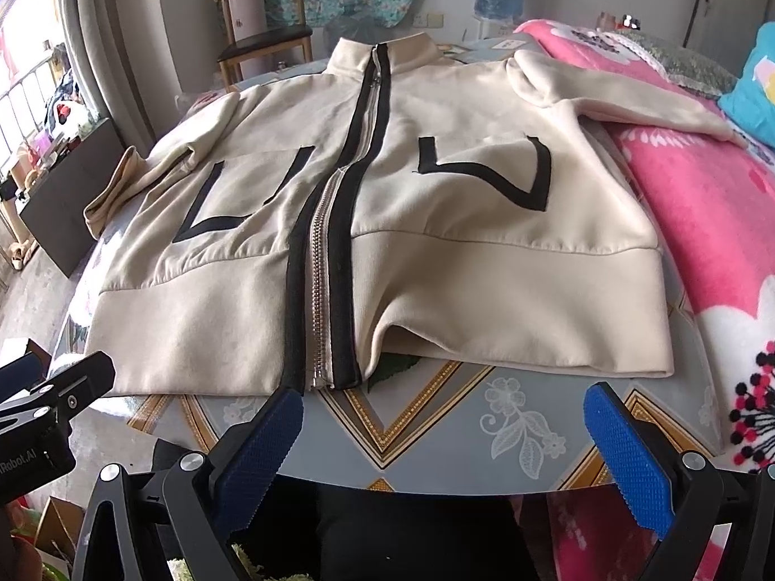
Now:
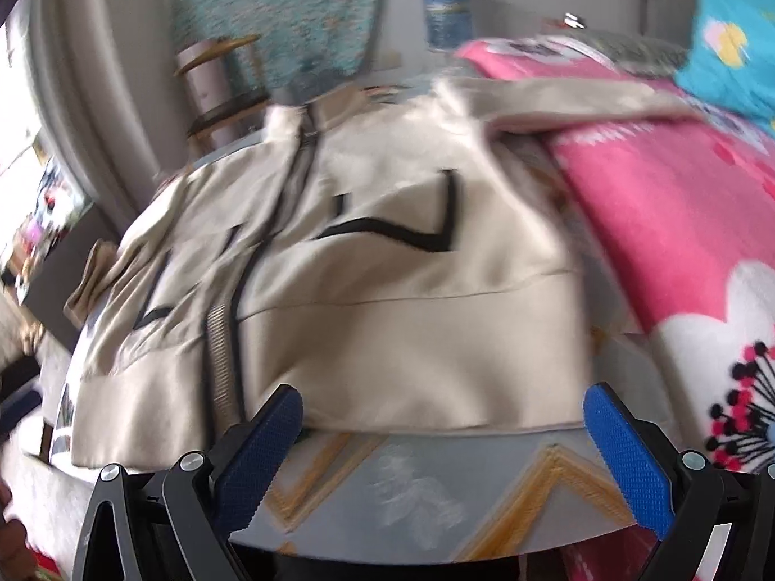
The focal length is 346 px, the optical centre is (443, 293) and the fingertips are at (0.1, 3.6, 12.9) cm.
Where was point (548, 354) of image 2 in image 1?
[640, 314]
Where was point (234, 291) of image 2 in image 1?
[330, 208]
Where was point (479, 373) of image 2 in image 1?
[582, 322]
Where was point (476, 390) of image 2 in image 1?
[580, 335]
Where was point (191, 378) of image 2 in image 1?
[275, 293]
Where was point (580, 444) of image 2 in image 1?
[654, 393]
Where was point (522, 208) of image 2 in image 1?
[610, 187]
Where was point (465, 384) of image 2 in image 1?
[570, 329]
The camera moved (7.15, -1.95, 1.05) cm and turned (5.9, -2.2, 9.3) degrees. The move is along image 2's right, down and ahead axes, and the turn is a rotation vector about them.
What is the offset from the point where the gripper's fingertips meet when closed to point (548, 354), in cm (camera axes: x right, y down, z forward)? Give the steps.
Match in image 1: (640, 314)
Lens distortion: too large to triangulate
Estimated depth ≈ 16.3 cm
Right of the camera ≈ 5.2 cm
Down from the camera ≈ 3.0 cm
From the fingertips = (right, down, depth) − fingertips = (5.2, 3.0, 16.3) − (0.1, 3.6, 12.9) = (5.1, -0.6, 3.4) cm
If I closed now, would that point be between the fingertips? no
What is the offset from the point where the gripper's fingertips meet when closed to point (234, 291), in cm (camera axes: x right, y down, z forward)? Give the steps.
Match in image 1: (330, 208)
Lens distortion: too large to triangulate
Estimated depth ≈ 19.4 cm
Right of the camera ≈ -13.6 cm
Down from the camera ≈ -0.1 cm
From the fingertips = (right, down, depth) − fingertips = (-13.6, -0.1, 19.4) − (0.1, 3.6, 12.9) = (-13.7, -3.7, 6.5) cm
If I closed now, would that point be between the fingertips? no
